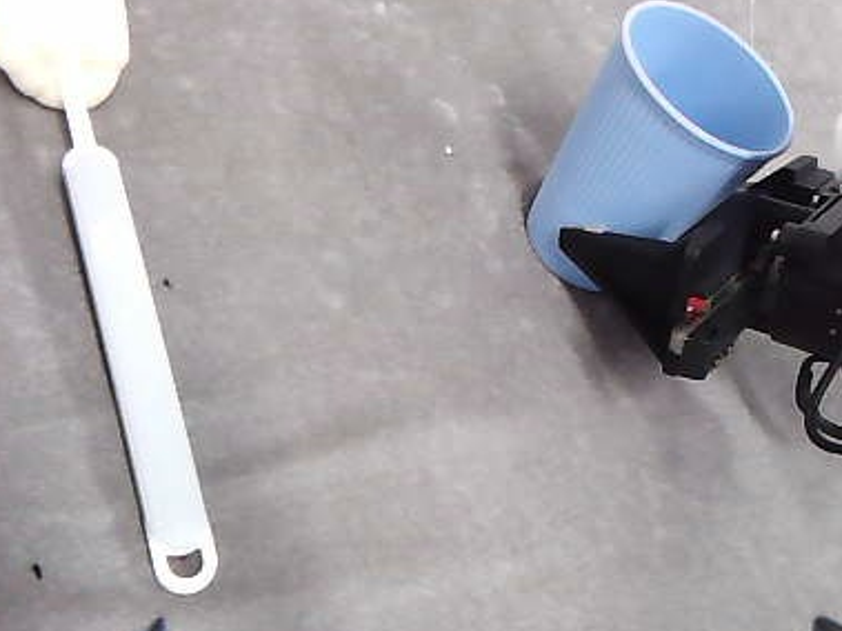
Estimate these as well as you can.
Compared with the cup at (672, 121), is the brush at (125, 338) further right or left in the photo?
=> left
Is the cup at (672, 121) thinner than 30 mm in width?
=> nope
Is the cup at (672, 121) located up or down from the brush at (125, 338), as seen in the picture?
=> up
